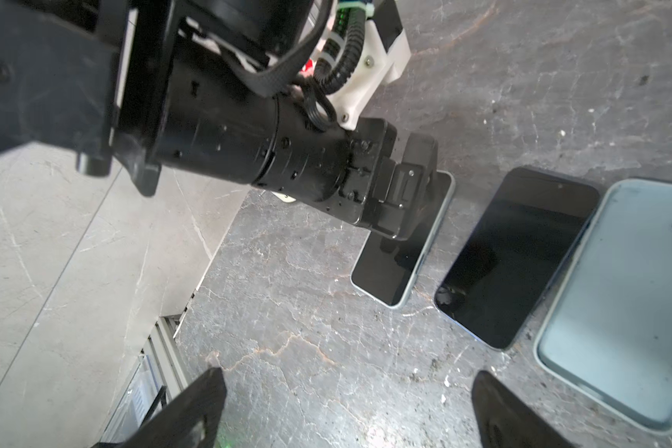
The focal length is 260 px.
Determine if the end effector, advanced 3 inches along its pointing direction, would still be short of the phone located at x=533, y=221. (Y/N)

Y.

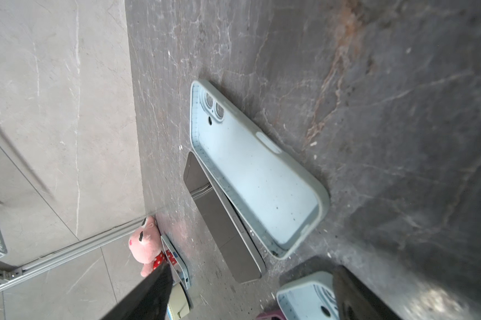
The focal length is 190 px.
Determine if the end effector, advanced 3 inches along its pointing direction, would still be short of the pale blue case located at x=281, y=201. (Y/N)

N.

